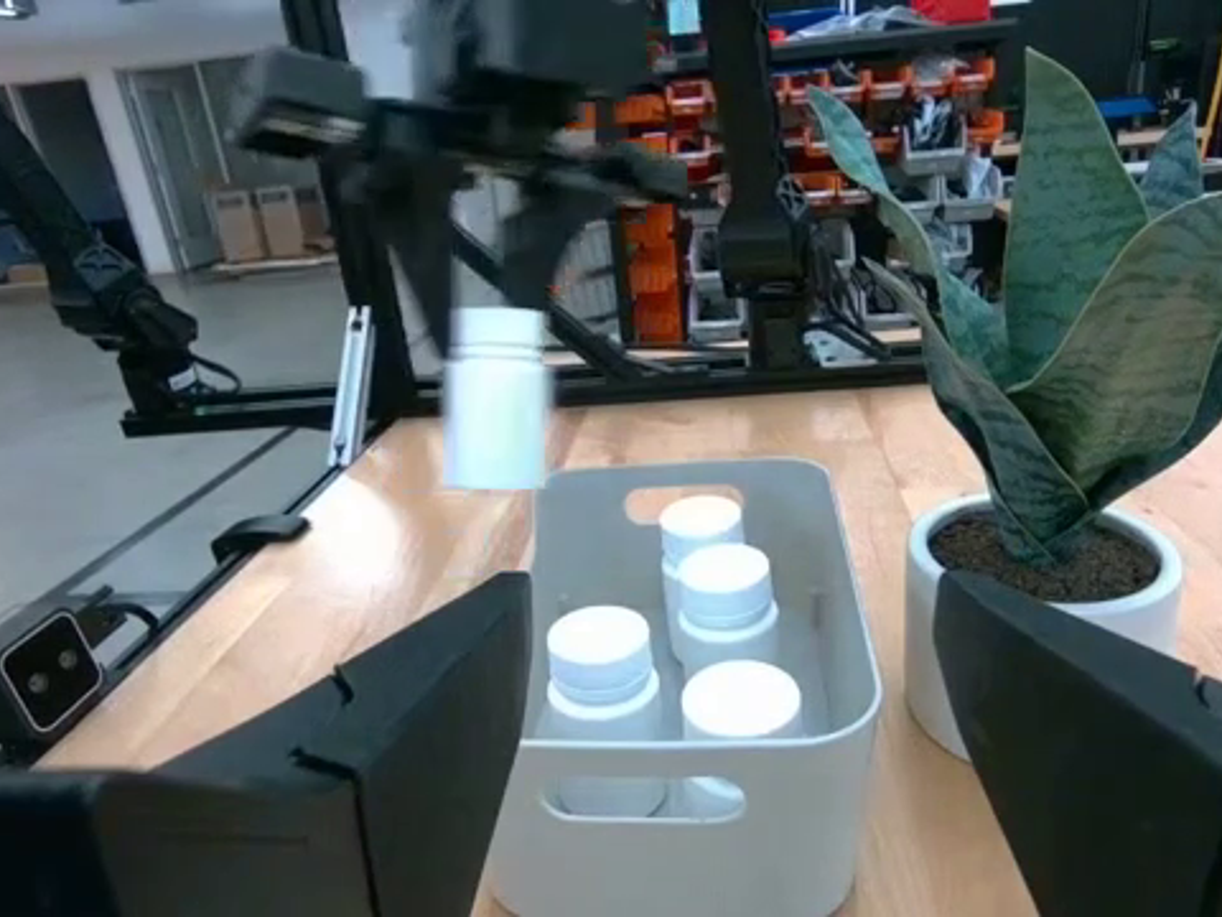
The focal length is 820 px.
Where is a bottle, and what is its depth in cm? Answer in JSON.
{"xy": [729, 602], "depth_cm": 30.9}
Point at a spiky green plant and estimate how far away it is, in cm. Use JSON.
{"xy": [1090, 378], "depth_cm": 23.4}
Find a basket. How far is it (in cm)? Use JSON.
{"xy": [762, 862], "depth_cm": 23.7}
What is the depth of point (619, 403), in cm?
74.4
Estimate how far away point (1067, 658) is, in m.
0.078
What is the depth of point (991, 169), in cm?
209.7
